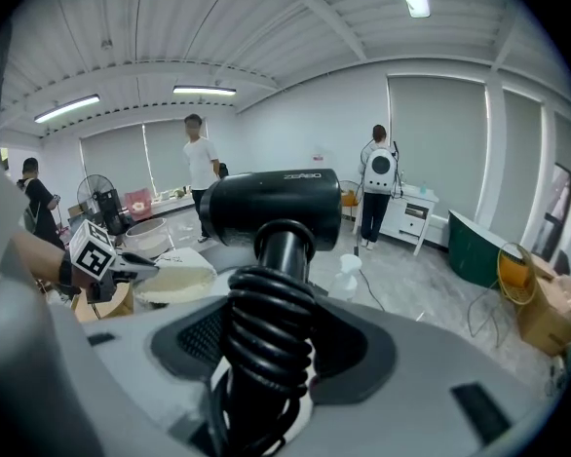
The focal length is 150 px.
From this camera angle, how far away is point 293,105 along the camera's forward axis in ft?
8.46

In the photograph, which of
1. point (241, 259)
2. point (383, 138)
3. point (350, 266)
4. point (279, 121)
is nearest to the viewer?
point (350, 266)

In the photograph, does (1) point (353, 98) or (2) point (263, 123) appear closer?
(1) point (353, 98)

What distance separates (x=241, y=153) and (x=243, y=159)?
198mm

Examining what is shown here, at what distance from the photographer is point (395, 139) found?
1774 mm

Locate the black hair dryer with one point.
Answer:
[276, 207]

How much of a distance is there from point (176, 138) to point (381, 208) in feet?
15.46

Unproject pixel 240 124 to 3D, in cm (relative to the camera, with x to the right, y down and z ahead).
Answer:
(-136.6, -326.8, 386.2)

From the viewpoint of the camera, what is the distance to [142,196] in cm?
259.3

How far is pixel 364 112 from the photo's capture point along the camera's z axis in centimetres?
184.8

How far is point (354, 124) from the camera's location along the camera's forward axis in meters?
2.04

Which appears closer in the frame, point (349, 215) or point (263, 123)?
point (349, 215)

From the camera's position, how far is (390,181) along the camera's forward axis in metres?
1.36

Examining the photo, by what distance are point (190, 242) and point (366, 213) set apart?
2.56 meters

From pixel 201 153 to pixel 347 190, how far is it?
7.810 feet

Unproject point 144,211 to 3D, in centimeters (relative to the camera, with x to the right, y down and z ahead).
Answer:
(-324.1, -37.8, 252.9)

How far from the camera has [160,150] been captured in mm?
2711

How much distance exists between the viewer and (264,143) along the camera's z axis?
11.526 ft
